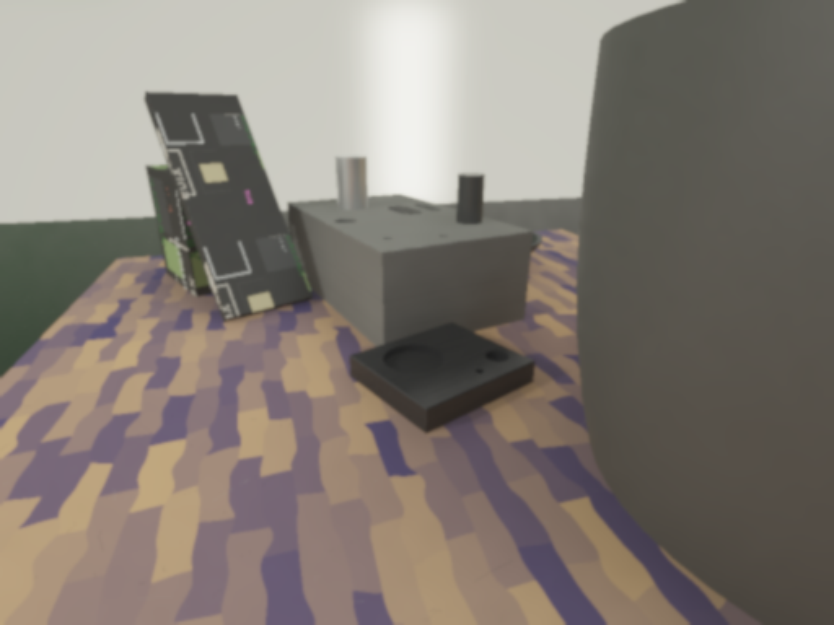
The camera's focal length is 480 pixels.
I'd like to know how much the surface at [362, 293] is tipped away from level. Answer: 90°
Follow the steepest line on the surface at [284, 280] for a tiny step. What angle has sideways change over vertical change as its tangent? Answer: 34°
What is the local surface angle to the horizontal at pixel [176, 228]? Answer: 89°
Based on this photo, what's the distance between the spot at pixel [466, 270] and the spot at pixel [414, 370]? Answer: 8.5 centimeters
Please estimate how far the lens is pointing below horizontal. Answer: 22°
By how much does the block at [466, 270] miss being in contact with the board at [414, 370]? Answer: 0.4 centimeters
